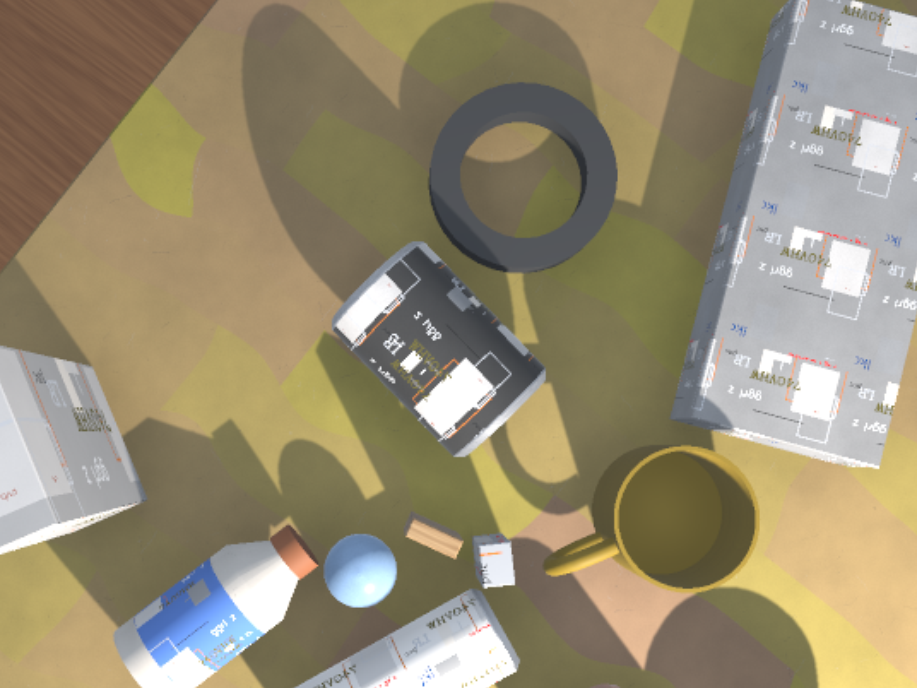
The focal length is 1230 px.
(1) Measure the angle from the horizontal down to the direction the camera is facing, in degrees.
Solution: about 85 deg
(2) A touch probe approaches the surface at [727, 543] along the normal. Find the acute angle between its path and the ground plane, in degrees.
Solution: about 0 deg
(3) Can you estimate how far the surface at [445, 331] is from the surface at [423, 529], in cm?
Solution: about 11.1 centimetres
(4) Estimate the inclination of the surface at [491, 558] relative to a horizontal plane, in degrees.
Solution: about 0 deg
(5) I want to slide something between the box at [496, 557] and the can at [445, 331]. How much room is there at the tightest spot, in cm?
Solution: about 4.9 centimetres
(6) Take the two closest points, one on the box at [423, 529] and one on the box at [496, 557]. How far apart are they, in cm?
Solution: about 0.9 centimetres
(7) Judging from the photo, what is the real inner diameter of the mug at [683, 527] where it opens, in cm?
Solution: about 7.5 centimetres
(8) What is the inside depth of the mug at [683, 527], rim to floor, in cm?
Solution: about 6.8 centimetres
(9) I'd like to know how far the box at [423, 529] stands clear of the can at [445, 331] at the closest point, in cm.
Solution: about 4.0 centimetres
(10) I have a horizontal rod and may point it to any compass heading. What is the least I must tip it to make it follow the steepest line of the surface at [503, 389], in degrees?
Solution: about 13 deg
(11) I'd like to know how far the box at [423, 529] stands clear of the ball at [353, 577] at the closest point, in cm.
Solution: about 1.3 centimetres
